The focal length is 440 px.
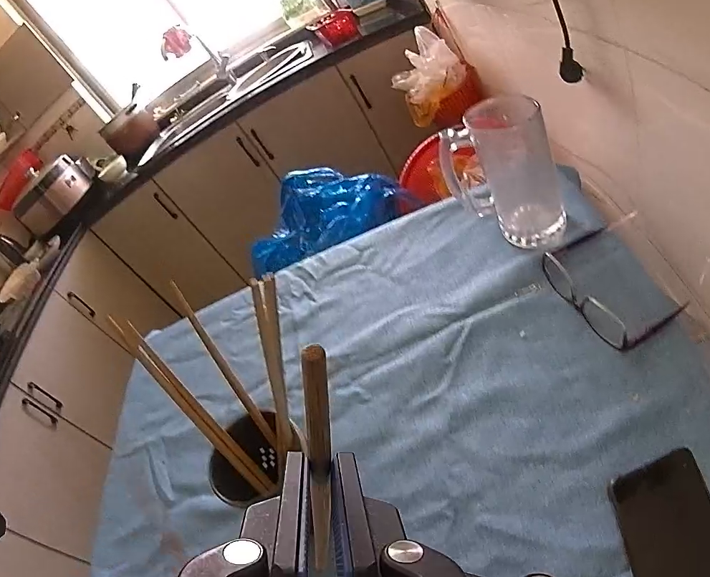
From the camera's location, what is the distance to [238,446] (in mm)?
330

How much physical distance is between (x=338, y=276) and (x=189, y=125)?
1209 millimetres

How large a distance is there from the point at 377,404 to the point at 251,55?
1673mm

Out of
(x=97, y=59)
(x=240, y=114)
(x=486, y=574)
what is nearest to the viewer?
(x=486, y=574)

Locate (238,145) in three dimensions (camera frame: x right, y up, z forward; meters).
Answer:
(-0.375, 0.486, 1.380)

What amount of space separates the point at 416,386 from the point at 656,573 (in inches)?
10.78

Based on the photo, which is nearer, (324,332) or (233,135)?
(324,332)

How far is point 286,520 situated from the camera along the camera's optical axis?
8.4 centimetres

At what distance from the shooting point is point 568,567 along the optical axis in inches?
9.45

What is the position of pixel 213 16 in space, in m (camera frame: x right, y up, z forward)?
(-0.560, 1.197, 1.566)

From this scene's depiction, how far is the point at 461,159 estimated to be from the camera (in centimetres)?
91.6

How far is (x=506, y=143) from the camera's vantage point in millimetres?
386

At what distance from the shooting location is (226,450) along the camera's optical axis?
1.058 ft

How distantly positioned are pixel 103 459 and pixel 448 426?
3.935 feet

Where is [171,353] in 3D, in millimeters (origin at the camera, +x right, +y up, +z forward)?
(-281, -95, 629)

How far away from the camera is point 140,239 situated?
1.55 metres

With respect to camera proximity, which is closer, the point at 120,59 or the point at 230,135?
the point at 230,135

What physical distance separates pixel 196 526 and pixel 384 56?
132.2 centimetres

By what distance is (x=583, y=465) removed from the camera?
288mm

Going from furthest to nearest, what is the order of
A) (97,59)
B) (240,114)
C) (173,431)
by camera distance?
(97,59) → (240,114) → (173,431)

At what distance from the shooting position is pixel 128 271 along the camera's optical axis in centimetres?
161.7

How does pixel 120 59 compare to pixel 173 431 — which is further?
pixel 120 59

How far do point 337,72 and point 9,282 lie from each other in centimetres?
140.5
